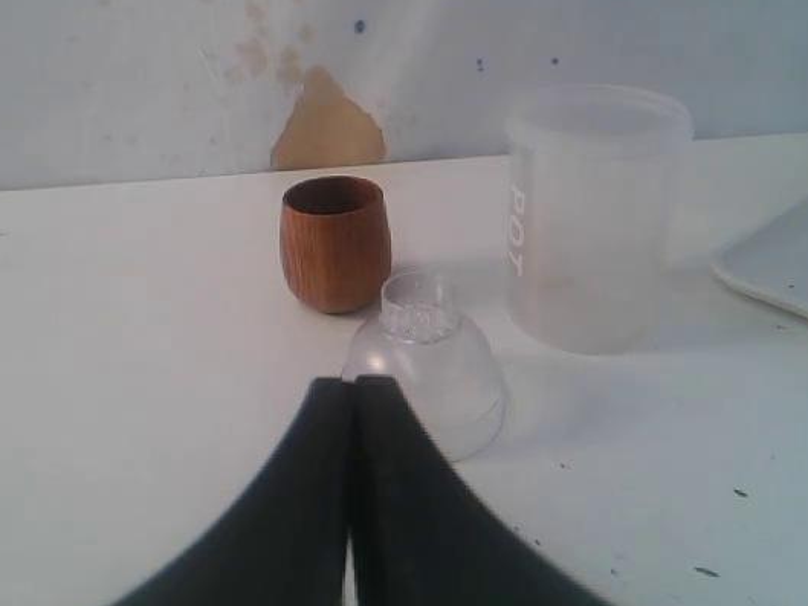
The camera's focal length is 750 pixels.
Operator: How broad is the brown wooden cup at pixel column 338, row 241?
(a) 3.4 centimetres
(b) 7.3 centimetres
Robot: (b) 7.3 centimetres
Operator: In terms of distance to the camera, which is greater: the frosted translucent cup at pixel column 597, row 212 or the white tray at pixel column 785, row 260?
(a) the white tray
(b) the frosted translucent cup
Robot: (a) the white tray
